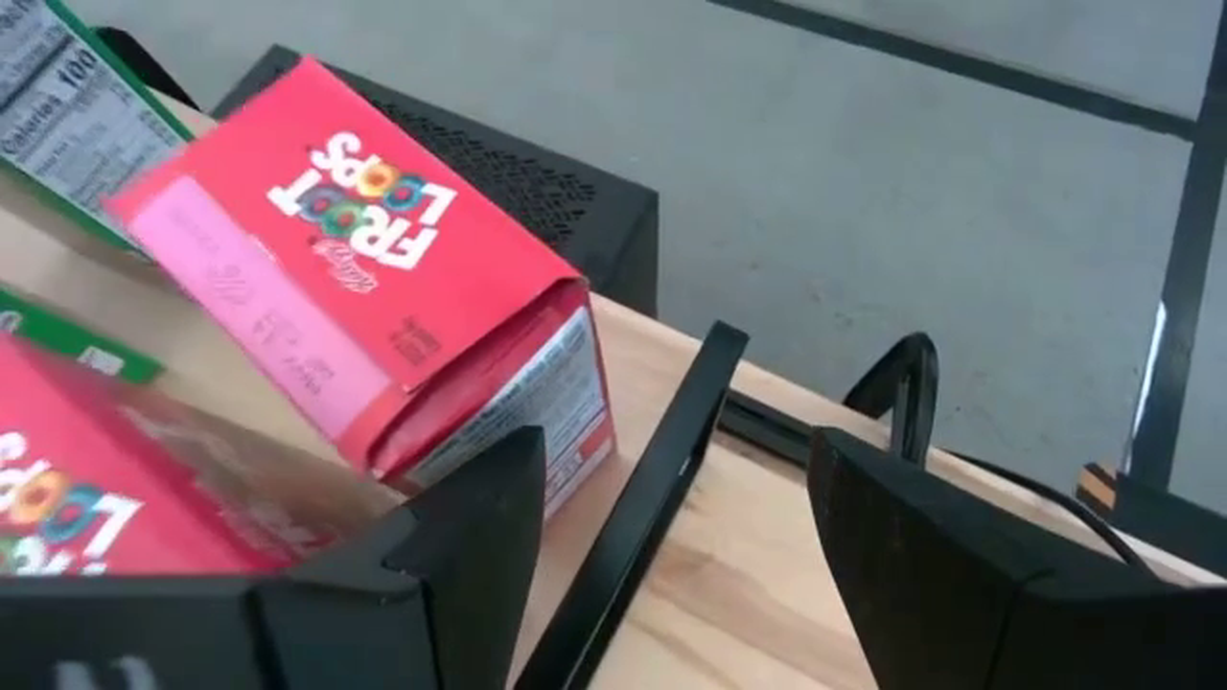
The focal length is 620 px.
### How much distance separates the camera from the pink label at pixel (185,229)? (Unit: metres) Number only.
0.094

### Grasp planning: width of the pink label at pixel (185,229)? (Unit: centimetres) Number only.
1.1

